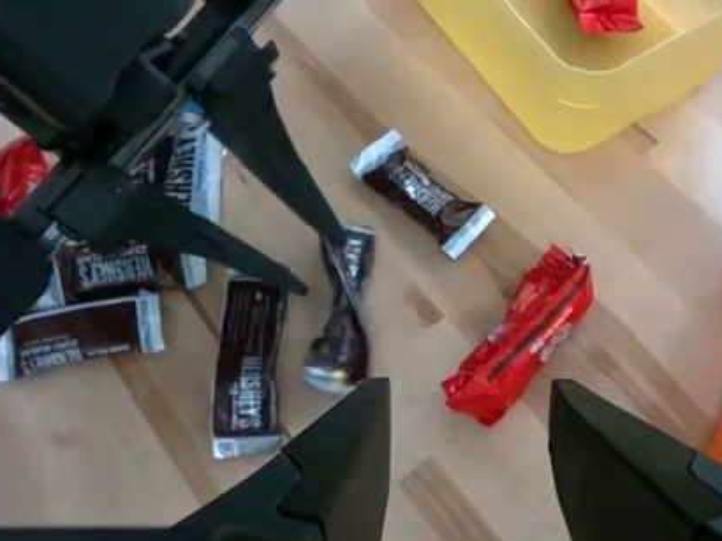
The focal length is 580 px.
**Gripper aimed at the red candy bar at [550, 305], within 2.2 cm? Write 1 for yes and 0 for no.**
0

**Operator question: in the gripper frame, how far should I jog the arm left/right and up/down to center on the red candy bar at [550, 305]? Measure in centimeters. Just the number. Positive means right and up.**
3.9, -2.3

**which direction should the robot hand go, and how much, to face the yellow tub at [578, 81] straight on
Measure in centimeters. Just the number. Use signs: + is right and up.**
5.0, 6.2

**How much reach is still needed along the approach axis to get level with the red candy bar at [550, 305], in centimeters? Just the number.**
12.5

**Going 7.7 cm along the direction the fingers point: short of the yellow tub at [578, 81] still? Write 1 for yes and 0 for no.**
1

